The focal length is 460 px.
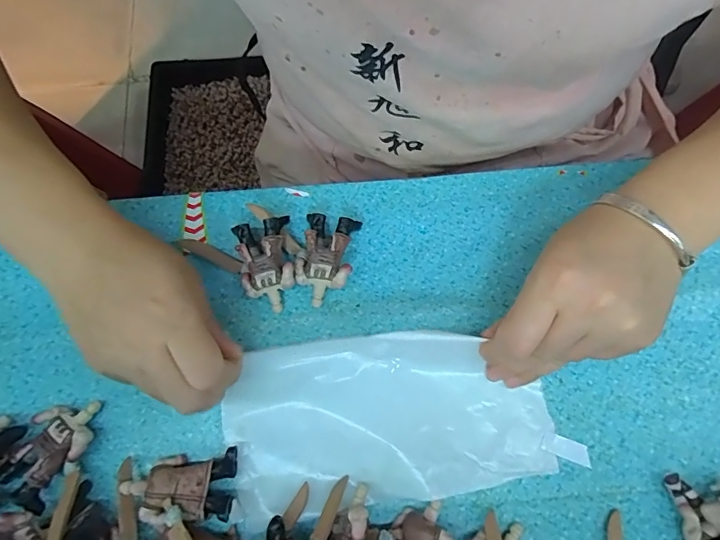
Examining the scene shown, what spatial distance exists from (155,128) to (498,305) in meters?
1.01

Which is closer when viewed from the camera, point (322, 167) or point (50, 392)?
point (50, 392)

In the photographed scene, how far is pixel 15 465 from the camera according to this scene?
10.72 inches

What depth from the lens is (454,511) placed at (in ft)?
0.89

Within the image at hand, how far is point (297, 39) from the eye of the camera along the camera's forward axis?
240 mm

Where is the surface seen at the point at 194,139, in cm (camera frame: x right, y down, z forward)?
(-38.9, -30.9, 109.5)

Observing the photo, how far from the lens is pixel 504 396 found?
11.19 inches

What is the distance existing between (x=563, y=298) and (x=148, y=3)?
1.42 meters

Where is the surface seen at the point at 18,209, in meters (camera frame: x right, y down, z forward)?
(-0.178, -0.032, 0.245)

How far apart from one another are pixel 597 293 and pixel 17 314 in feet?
1.14

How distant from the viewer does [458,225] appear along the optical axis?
1.031 ft

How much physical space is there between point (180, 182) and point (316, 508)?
960mm

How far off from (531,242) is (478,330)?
71 mm

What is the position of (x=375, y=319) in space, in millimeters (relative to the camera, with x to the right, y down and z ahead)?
(11, 32, 300)

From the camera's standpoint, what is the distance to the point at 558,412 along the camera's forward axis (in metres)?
0.28

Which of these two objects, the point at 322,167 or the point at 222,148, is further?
the point at 222,148

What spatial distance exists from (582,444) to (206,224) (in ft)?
0.91

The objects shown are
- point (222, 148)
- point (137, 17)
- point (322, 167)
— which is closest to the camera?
point (322, 167)

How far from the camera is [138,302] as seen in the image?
23.4 cm

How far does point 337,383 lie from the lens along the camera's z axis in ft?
0.94

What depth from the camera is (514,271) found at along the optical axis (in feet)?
0.99

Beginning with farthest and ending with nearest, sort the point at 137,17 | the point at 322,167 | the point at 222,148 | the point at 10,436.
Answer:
the point at 137,17, the point at 222,148, the point at 322,167, the point at 10,436
